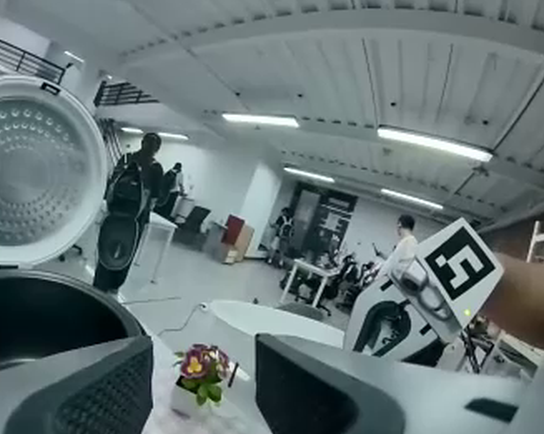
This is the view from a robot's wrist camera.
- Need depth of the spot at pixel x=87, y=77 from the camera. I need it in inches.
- About 105.0 inches from the camera.
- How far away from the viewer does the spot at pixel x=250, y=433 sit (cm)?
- 42.2 centimetres from the camera.
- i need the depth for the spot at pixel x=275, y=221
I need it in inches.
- Maybe 218.7 inches.
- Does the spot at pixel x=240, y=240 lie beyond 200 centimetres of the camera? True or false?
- true
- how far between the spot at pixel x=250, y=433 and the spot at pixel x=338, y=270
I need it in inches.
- Straight line: 166.7 inches.
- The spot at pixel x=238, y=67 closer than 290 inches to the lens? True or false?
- true
